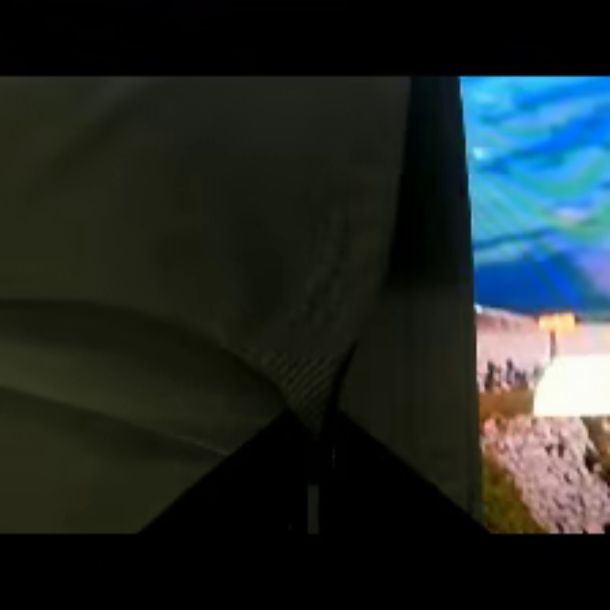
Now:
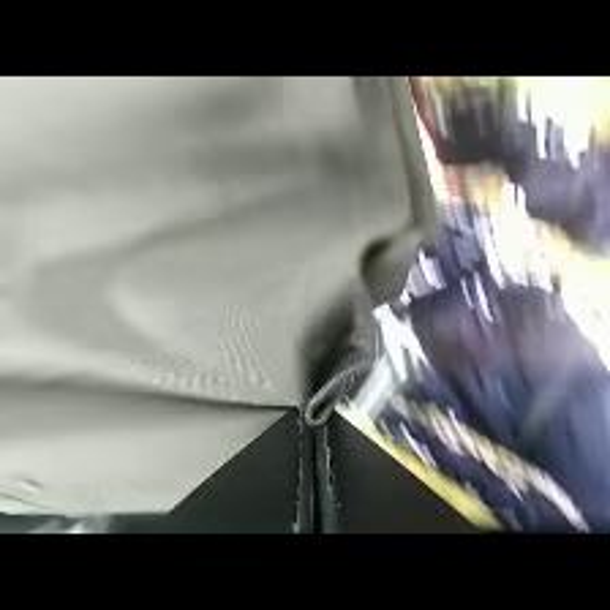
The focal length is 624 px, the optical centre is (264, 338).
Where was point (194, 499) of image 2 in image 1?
on the gripper
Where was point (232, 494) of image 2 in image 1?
on the gripper
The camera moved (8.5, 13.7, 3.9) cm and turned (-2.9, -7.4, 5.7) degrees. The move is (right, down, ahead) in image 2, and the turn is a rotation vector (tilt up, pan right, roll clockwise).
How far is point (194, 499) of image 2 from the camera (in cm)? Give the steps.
In image 1: it moves with the camera, so can't triangulate
Depth ≈ 11.4 cm
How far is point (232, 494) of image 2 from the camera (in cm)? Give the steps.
In image 1: it moves with the camera, so can't triangulate
Depth ≈ 11.5 cm
